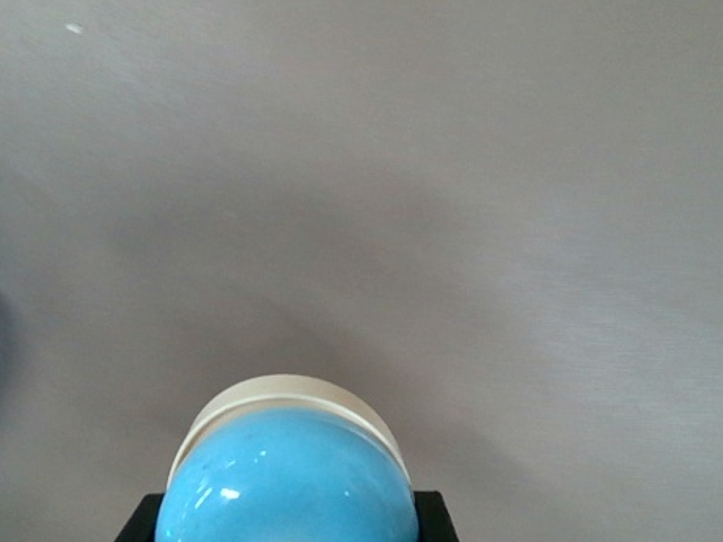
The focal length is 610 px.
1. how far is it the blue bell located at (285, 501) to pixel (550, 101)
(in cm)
approx. 17 cm
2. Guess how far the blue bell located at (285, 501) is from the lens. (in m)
approx. 0.11 m
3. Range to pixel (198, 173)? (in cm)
approx. 23 cm
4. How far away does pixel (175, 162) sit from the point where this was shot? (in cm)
approx. 23 cm
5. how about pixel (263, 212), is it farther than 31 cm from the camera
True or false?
false
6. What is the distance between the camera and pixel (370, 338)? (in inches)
approx. 9 in
